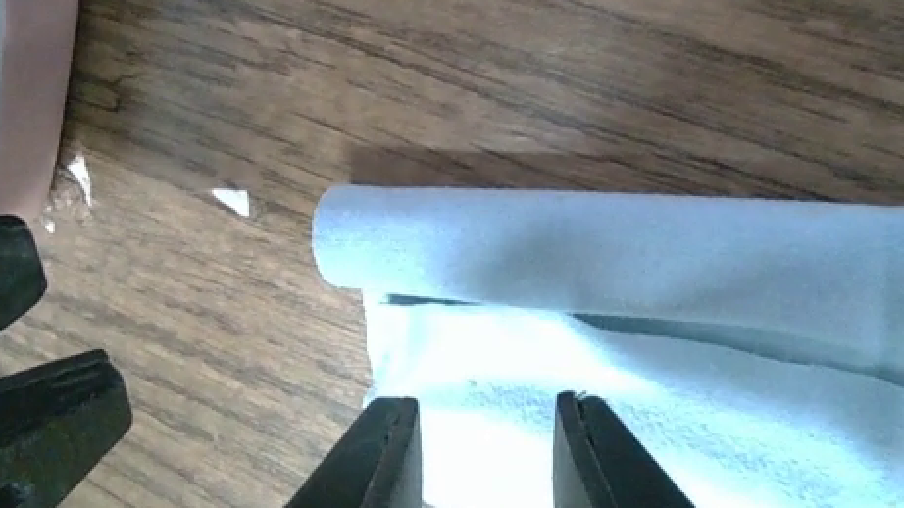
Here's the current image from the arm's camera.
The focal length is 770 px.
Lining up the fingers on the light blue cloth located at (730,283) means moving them three centimetres right and two centimetres up.
